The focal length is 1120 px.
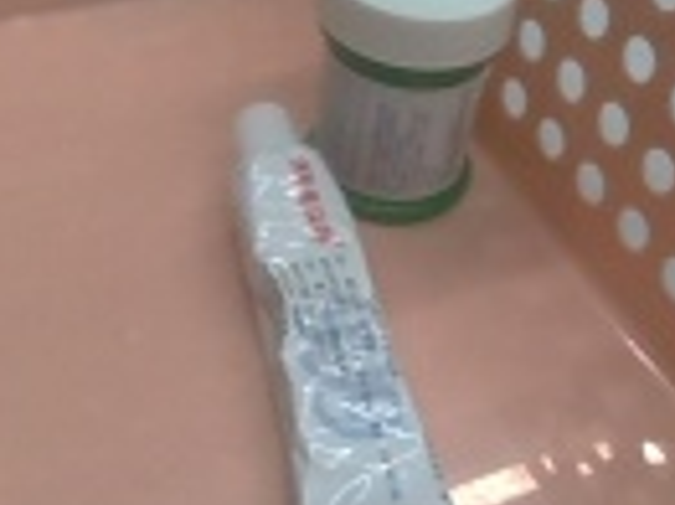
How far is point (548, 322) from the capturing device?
0.768 feet

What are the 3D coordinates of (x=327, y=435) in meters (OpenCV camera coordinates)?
(-0.002, 0.032, 0.196)

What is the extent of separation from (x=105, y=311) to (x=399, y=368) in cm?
6.3

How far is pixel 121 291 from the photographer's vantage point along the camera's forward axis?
9.06 inches

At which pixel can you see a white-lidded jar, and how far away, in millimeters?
(414, 64), 219 millimeters

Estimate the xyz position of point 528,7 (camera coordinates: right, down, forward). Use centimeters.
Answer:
(4.1, -5.2, 24.2)

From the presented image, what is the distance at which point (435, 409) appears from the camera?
21.6 centimetres

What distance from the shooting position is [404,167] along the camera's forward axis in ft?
0.789

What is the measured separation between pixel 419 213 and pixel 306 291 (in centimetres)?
4.7

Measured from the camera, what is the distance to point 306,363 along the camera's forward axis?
204mm

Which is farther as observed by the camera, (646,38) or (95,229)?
(95,229)

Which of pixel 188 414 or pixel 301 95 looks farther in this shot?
pixel 301 95

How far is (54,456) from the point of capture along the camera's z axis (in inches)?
7.91

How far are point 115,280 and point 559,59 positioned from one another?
0.339 ft

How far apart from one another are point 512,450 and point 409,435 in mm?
25

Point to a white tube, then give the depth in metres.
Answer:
(347,425), 0.197 metres

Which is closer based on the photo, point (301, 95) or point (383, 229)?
point (383, 229)

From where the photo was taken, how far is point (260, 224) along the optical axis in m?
0.223

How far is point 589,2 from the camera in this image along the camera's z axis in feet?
0.734
